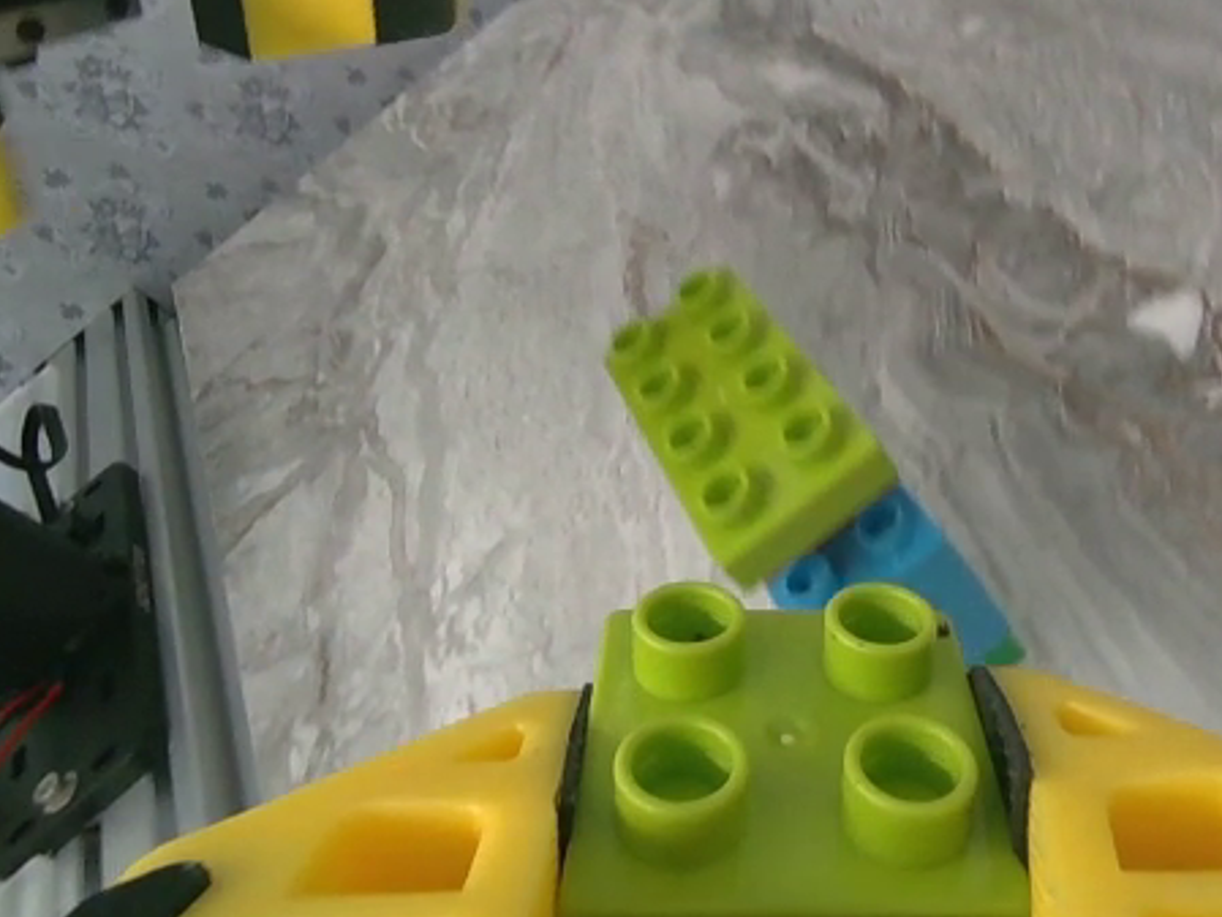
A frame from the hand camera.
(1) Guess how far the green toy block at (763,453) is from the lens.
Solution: 17.3 cm
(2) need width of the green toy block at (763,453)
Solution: 3.0 cm
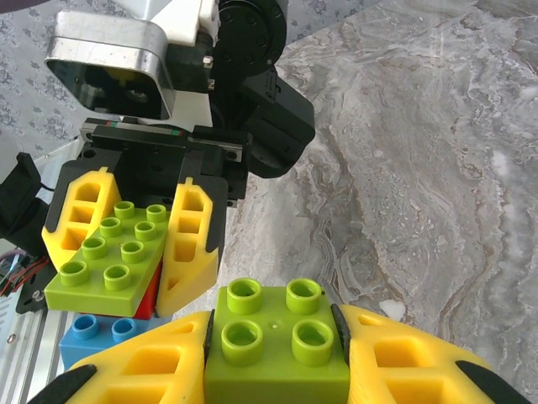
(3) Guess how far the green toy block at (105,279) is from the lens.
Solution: 11.9 cm
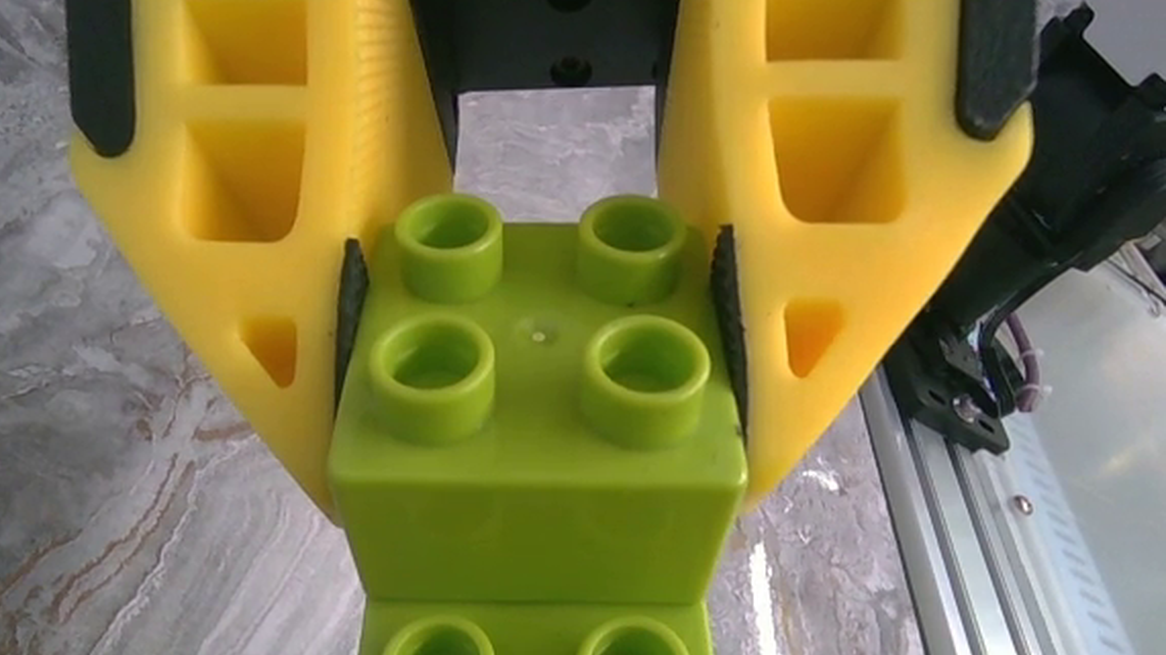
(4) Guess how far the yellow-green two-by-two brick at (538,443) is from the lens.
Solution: 6.1 cm
